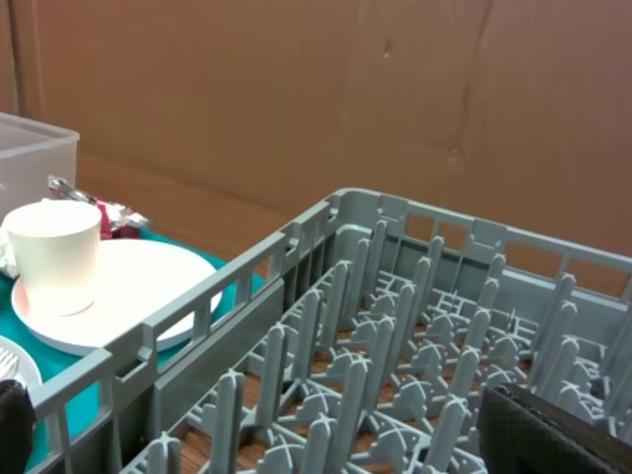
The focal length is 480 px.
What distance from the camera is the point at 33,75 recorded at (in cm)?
89.1

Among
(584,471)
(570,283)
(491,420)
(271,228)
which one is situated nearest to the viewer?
(584,471)

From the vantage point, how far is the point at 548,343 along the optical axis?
0.40 meters

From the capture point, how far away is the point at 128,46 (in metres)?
0.76

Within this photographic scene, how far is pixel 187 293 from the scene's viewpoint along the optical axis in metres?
0.29

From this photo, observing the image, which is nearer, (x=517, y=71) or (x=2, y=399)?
(x=2, y=399)

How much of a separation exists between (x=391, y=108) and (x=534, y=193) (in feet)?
0.63

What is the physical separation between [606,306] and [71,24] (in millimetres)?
895

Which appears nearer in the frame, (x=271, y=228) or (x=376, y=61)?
(x=376, y=61)

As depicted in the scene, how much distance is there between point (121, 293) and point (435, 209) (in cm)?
32.1

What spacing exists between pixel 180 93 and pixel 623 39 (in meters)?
0.57

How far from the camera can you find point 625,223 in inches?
21.44

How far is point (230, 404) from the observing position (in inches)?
9.61

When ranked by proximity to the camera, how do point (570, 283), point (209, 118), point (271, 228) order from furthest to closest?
point (209, 118)
point (271, 228)
point (570, 283)

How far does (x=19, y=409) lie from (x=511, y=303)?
1.559 ft

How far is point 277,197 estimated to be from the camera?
2.351 feet

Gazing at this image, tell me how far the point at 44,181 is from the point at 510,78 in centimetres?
55.6

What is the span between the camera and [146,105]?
0.78m

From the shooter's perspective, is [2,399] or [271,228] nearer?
[2,399]

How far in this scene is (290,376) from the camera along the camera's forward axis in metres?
0.36

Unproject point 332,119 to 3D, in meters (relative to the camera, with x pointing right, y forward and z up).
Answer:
(0.020, 0.644, 0.157)

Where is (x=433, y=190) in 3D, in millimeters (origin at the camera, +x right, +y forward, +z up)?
(144, 618, 58)

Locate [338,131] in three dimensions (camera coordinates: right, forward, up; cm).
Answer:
(2.7, 64.5, 14.1)
